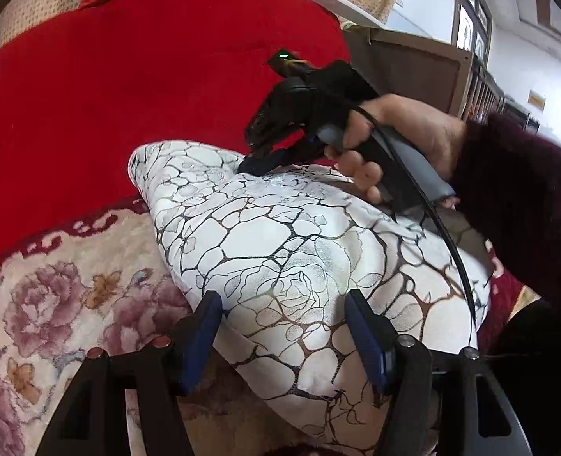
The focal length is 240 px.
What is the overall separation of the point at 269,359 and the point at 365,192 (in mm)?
133

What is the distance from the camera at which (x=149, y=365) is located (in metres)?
0.06

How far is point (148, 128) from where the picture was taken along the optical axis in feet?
1.18

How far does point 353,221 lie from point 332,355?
82mm

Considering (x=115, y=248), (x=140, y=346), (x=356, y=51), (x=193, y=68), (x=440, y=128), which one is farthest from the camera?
(x=356, y=51)

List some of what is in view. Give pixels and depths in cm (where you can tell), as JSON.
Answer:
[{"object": "bright red blanket", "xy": [126, 82], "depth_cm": 33.6}, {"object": "plush floral cover", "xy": [48, 296]}, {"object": "garment", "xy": [282, 238], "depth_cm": 14.1}]

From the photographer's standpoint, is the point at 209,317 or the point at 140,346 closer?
the point at 209,317

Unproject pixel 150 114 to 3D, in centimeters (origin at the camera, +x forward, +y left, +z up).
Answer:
(36.2, 24.2, 21.3)

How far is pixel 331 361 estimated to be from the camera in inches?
3.78

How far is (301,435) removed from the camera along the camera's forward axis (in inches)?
4.77

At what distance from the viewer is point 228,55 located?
1.371 feet

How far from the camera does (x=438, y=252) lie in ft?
0.40

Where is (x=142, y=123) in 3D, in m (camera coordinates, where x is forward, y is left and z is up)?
(0.355, 0.254, 0.194)

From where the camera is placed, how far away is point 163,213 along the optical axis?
0.19 m

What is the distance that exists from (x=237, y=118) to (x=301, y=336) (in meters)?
0.44

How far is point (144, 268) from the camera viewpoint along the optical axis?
0.750 feet

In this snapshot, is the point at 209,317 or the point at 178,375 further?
the point at 209,317

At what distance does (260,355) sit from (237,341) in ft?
0.05
